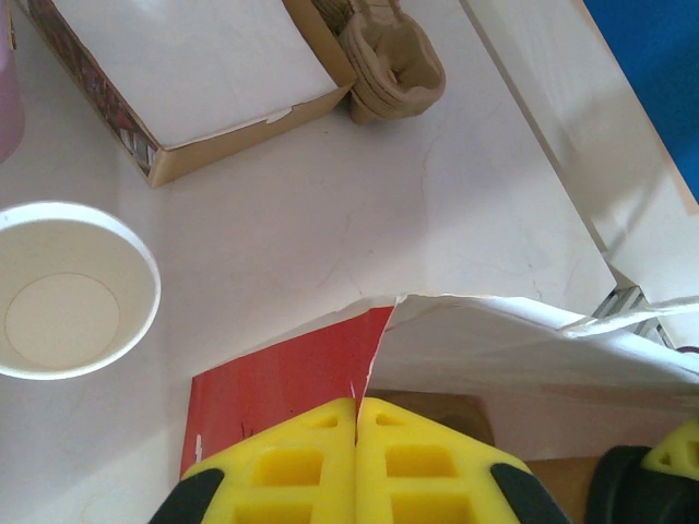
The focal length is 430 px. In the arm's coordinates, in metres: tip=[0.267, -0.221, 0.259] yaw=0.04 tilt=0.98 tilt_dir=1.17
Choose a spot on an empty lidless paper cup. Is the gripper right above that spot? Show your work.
Empty lidless paper cup: pixel (66, 288)
Where the gripper would land: (166, 437)
Offset right in the picture ~ -0.077 m
Offset up in the picture ~ 0.091 m
Picture right, in the arm's axes = (cos(yaw), sin(yaw)) = (cos(0.04), sin(0.04)) = (0.999, 0.040)
Picture up, in the arm's axes = (-sin(yaw), cos(yaw)) = (-0.040, 0.999)
Move = offset right * picture right + offset up * picture up = -0.077 * (0.999, 0.040) + 0.091 * (-0.040, 0.999) = (-0.081, 0.088) m
Target = tip + move = (0.267, -0.221) + (-0.081, 0.088) = (0.186, -0.133) m
Distance to move = sqrt((-0.081)**2 + 0.088**2) = 0.120 m
Lined up (within 0.02 m)? 0.120 >= 0.02, so no
